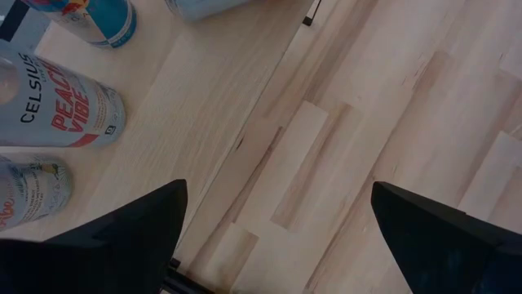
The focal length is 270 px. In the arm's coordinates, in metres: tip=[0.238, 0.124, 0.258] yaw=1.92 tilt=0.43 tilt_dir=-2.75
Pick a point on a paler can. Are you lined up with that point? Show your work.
Paler can: at (35, 175)
Where the gripper would land: (273, 178)
Error right in the picture ≈ -0.176 m
Error up in the picture ≈ 0.007 m
Picture right, in the arm's axes = (cos(yaw), sin(yaw)) = (cos(1.92), sin(1.92)) = (-0.342, 0.940)
Picture up, in the arm's axes = (-sin(yaw), cos(yaw)) = (-0.940, -0.342)
Move = error right × picture right + error up × picture up = -0.176 × (-0.342, 0.940) + 0.007 × (-0.940, -0.342) = (0.054, -0.168) m
New position = tip + move = (0.238, 0.124) + (0.054, -0.168) = (0.292, -0.044) m
Distance to move = √(0.054² + (-0.168)²) = 0.176 m
Lined up (within 0.02 m)? 0.176 ≥ 0.02, so no
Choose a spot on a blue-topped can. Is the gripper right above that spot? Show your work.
Blue-topped can: at (99, 20)
Where the gripper would land: (273, 178)
Error right in the picture ≈ -0.132 m
Error up in the picture ≈ 0.120 m
Picture right, in the arm's axes = (cos(yaw), sin(yaw)) = (cos(1.92), sin(1.92)) = (-0.342, 0.940)
Picture up, in the arm's axes = (-sin(yaw), cos(yaw)) = (-0.940, -0.342)
Move = error right × picture right + error up × picture up = -0.132 × (-0.342, 0.940) + 0.120 × (-0.940, -0.342) = (-0.068, -0.165) m
New position = tip + move = (0.238, 0.124) + (-0.068, -0.165) = (0.170, -0.041) m
Distance to move = √((-0.068)² + (-0.165)²) = 0.178 m
Lined up (within 0.02 m)? 0.178 ≥ 0.02, so no
